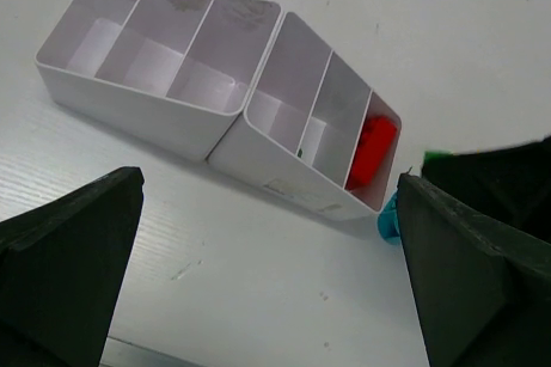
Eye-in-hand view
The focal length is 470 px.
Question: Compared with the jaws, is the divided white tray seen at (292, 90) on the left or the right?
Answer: right

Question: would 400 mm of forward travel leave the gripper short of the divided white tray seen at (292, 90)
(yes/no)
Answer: no

